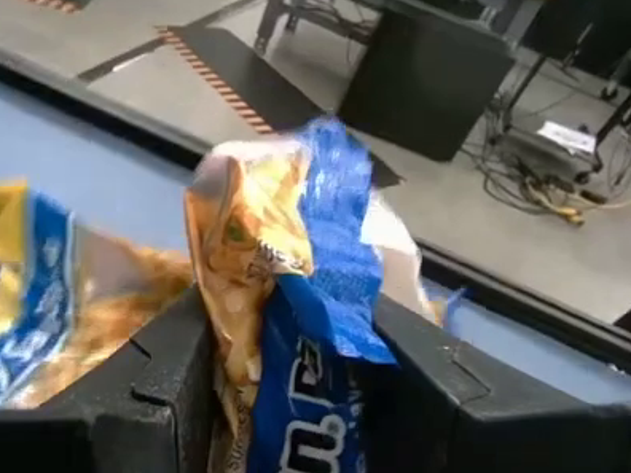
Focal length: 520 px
the depth at the spot at (x=266, y=123), in m? Roughly is fine. Return JSON.
Answer: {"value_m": 2.3}
Estimate the depth separation of the spot at (x=534, y=269) relative to the spot at (x=268, y=363). (in m) Roughly is fine. Return JSON.
Answer: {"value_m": 2.1}
between the blue-and-yellow noodle packet at (x=290, y=298) and the spot at (x=595, y=110) which is further from camera
Return JSON.
Answer: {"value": "spot at (x=595, y=110)"}
